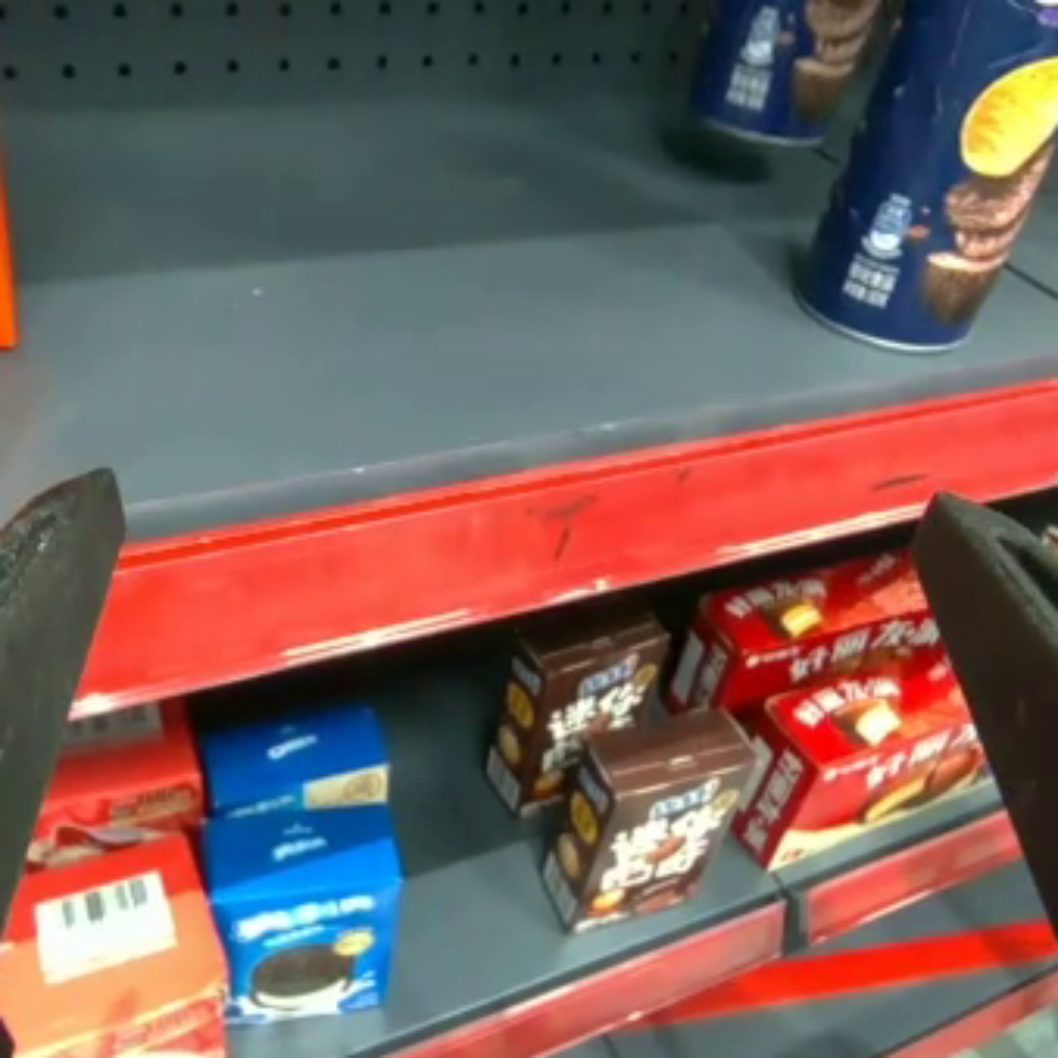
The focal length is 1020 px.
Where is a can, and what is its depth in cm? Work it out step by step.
Pixel: (987, 57)
Endpoints: (863, 117), (1035, 191)
Apparent size = √((1035 − 863)² + (191 − 117)²) = 187 px
Actual size ≈ 6.3 cm
Depth = focal length × actual size ÷ apparent size = 1020 × 6.3 ÷ 187 = 34.4 cm
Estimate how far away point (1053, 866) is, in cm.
9.9
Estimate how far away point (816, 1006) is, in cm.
102.8
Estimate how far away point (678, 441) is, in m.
0.325
